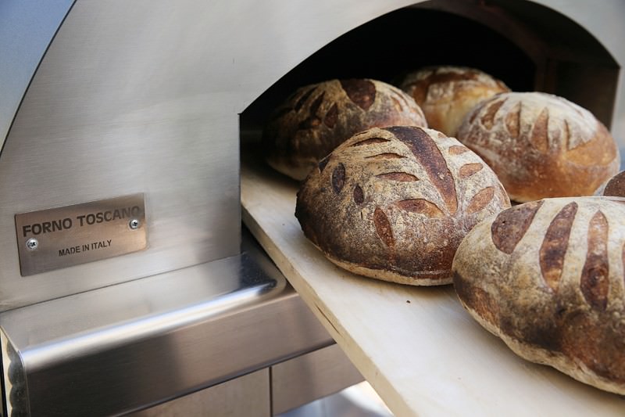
[request] Is the spot at (551, 341) set back farther from the camera than the loaf of bread at pixel (397, 203)?
[reply] no
[request] Estimate the distance between the camera and the engraved nameplate. Use a full sentence.
[reply] The distance between the camera and the engraved nameplate comes out to 0.948 meters.
[request] How do the spot at (181, 243) and the spot at (16, 102) compare, which is closer to the camera? Use a full sentence.
[reply] Of the spot at (181, 243) and the spot at (16, 102), the one in front from the camera's view is the spot at (16, 102).
[request] How far is the spot at (601, 157) from where the picture was taken? Tell me briefly.
[reply] The depth at the spot at (601, 157) is 1.150 meters.
[request] Please compute the straight-line distance between the engraved nameplate at pixel (80, 234) and the loaf of bread at pixel (397, 203). Use a full sentence.
[reply] The engraved nameplate at pixel (80, 234) and the loaf of bread at pixel (397, 203) are 0.327 meters apart.
[request] What distance is there between the spot at (601, 157) and the spot at (16, 102)? Use a full sentence.
[reply] The actual distance between the spot at (601, 157) and the spot at (16, 102) is close to 0.699 meters.
